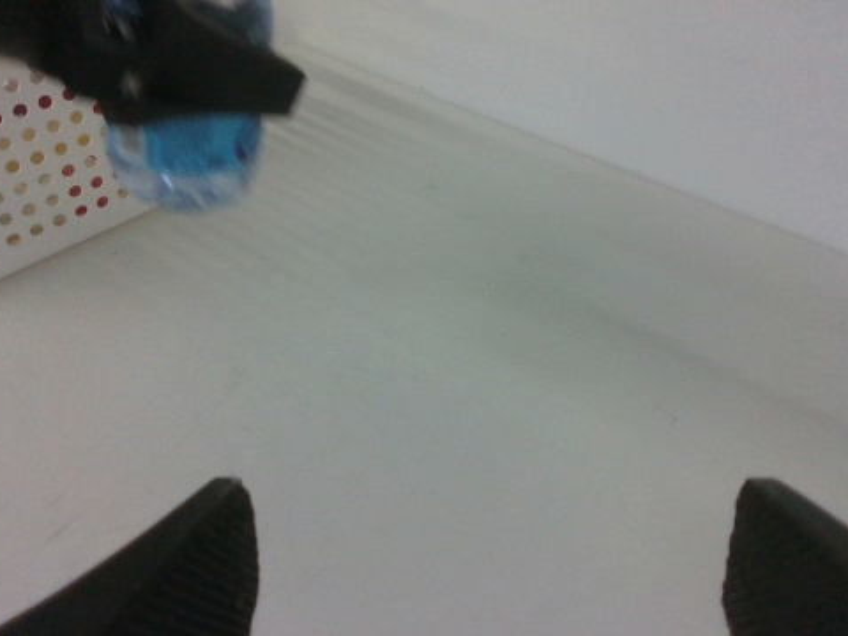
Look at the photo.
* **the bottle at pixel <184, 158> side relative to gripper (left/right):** left
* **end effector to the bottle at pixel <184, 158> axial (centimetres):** 21
